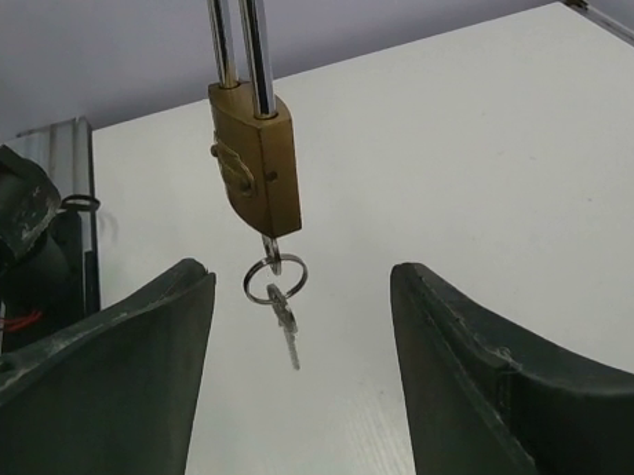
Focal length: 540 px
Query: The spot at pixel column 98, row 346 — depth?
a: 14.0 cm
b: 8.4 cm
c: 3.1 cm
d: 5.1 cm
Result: b: 8.4 cm
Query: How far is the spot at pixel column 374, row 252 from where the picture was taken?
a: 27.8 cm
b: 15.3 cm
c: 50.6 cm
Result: c: 50.6 cm
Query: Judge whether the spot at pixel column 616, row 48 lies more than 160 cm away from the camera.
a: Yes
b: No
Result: b: No
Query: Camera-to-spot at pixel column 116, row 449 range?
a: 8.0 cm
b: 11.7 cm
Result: a: 8.0 cm
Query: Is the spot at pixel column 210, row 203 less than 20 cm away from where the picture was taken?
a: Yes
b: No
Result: b: No
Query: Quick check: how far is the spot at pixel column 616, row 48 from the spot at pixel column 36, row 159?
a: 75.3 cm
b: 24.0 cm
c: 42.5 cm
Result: a: 75.3 cm
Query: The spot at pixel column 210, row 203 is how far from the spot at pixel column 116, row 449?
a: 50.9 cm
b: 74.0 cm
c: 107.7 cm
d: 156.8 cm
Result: a: 50.9 cm
